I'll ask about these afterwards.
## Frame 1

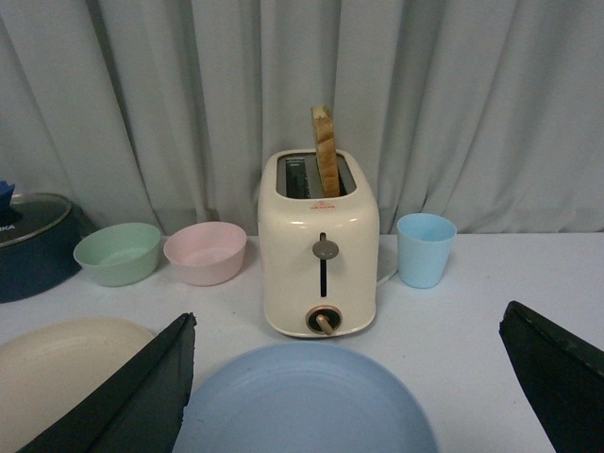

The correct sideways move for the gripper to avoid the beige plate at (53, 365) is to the right.
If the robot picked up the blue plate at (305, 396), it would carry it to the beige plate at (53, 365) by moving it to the left in the frame.
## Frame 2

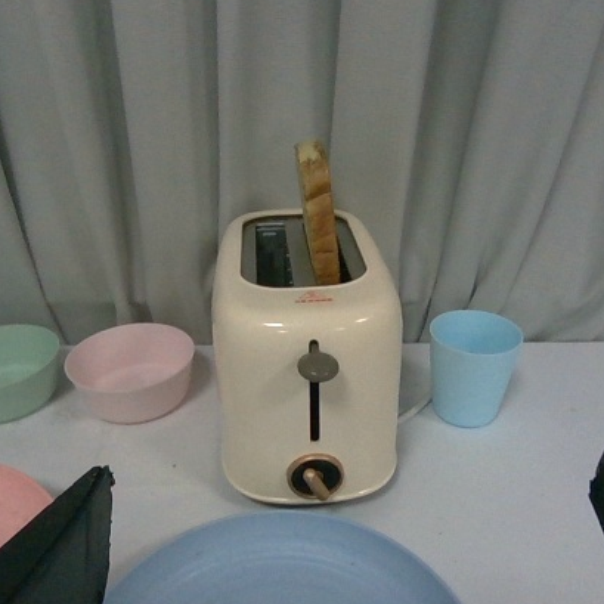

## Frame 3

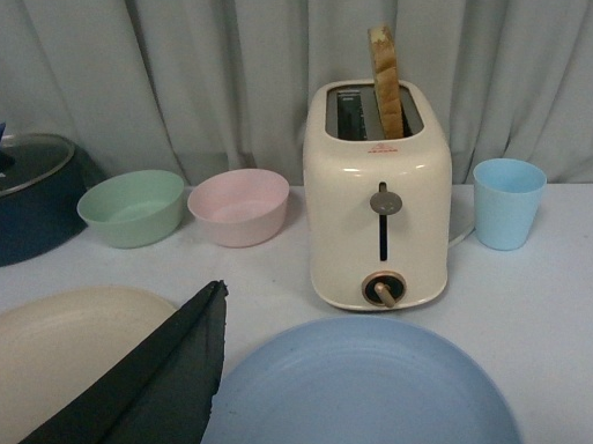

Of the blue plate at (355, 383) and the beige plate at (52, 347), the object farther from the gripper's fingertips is the beige plate.
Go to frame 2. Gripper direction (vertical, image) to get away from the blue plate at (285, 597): up.
